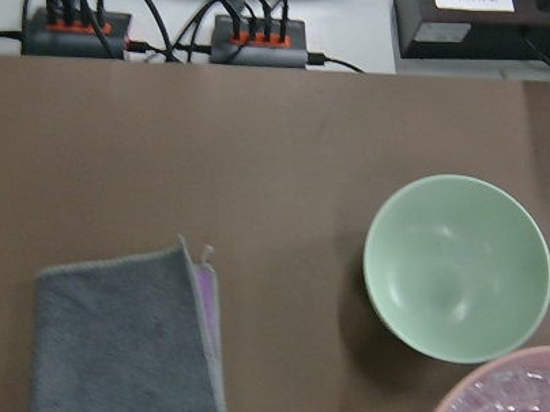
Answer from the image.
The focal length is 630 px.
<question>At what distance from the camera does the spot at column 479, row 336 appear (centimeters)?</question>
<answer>44.3</answer>
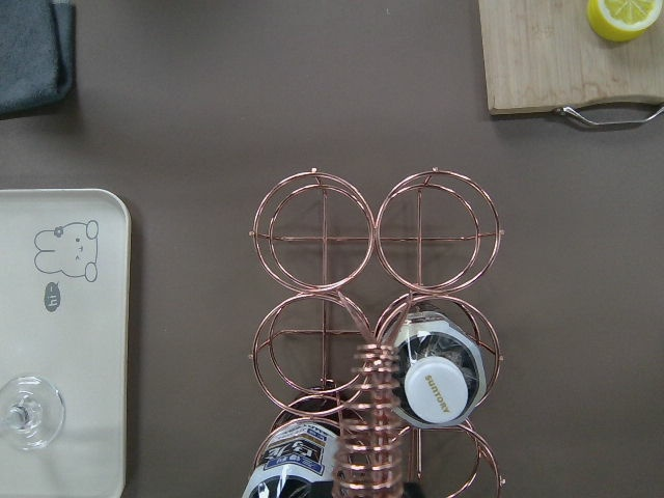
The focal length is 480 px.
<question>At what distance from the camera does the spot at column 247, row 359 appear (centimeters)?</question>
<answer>45.7</answer>
